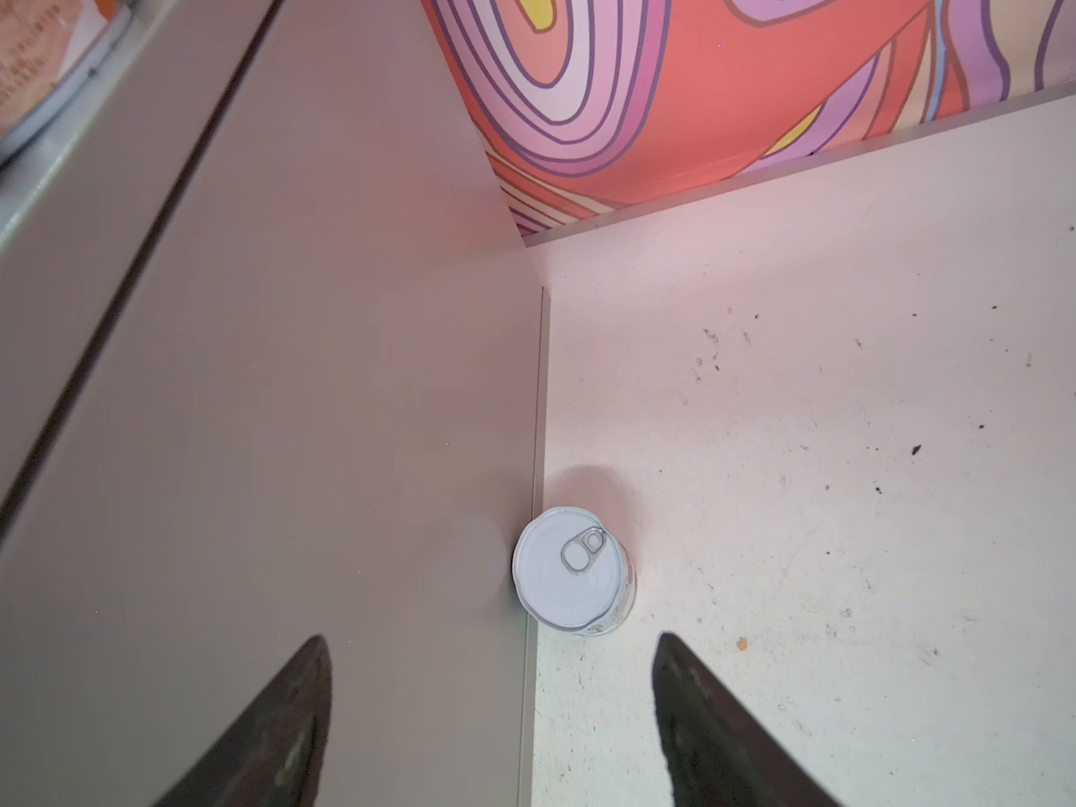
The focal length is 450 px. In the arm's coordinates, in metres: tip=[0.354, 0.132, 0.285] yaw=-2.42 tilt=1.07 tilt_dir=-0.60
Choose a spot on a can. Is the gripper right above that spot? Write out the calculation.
Can: at (574, 573)
Where the gripper would land: (640, 682)
Offset right in the picture ≈ -0.025 m
Offset up in the picture ≈ 0.058 m
Picture right, in the arm's axes = (cos(yaw), sin(yaw)) = (cos(-2.42), sin(-2.42)) = (-0.751, -0.661)
Picture up, in the arm's axes = (-sin(yaw), cos(yaw)) = (0.661, -0.751)
Move = offset right * picture right + offset up * picture up = -0.025 * (-0.751, -0.661) + 0.058 * (0.661, -0.751) = (0.057, -0.027) m
Goal = tip + move = (0.354, 0.132) + (0.057, -0.027) = (0.411, 0.105) m
Distance to move = sqrt(0.057^2 + (-0.027)^2) = 0.063 m
Lined up (within 0.02 m)? 0.063 >= 0.02, so no
